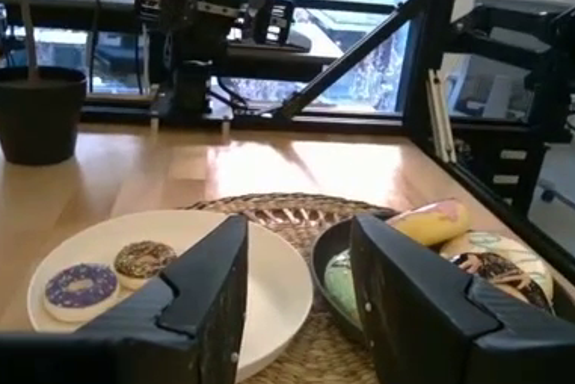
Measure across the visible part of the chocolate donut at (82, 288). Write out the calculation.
True span ≈ 4.4 cm
Edge pixels: (46, 292), (118, 292)
Span in pixels = 118 - 46 = 72 px
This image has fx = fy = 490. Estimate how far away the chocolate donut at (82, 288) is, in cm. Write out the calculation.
Depth = focal length * true span / span in pixels = 490 * 4.4 / 72 = 29.9 cm
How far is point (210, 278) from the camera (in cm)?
7.2
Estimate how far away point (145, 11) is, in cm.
54.4
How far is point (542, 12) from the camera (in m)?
0.70
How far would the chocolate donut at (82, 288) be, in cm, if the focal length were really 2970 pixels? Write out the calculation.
Depth = focal length * true span / span in pixels = 2970 * 4.4 / 72 = 181.5 cm
